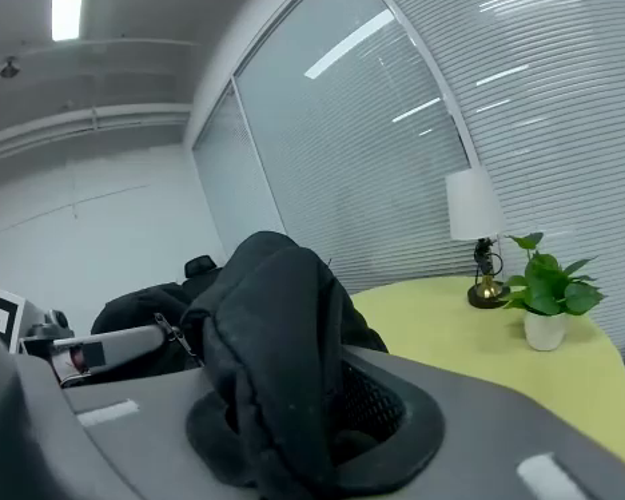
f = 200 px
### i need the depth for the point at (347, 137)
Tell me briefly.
Roughly 33.3 inches from the viewpoint.

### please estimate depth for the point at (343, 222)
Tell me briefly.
40.1 inches from the camera.

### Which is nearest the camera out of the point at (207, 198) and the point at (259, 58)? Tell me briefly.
The point at (259, 58) is nearer the lens.

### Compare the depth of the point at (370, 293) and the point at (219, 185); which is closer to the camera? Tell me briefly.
That's the point at (370, 293).

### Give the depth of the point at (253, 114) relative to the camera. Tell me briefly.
Close to 47.0 inches.

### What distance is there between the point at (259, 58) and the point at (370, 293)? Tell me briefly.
Just about 63.0 inches.

